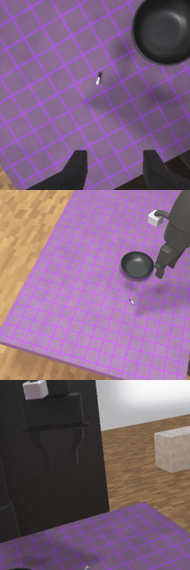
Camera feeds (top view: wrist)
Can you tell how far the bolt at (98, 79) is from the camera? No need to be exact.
roughly 32 cm
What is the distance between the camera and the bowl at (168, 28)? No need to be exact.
roughly 30 cm
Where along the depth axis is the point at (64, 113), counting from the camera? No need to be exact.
roughly 34 cm
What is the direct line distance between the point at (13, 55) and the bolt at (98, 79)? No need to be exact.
roughly 16 cm
